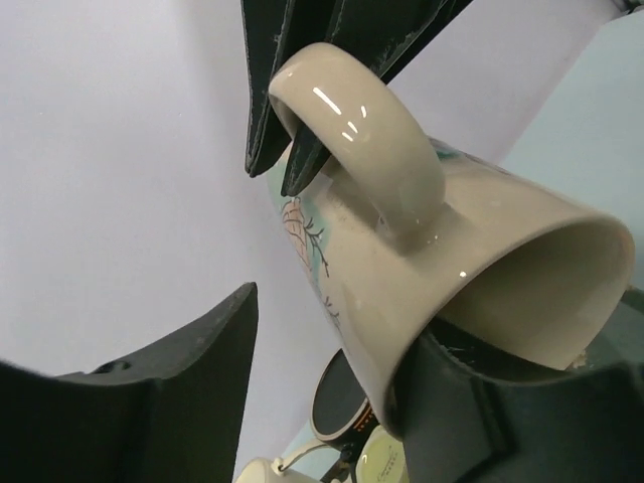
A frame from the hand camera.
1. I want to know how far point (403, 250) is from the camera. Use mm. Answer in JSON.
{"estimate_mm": 101}
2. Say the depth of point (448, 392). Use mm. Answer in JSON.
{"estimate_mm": 75}
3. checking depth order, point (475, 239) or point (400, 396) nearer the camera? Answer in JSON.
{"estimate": "point (475, 239)"}
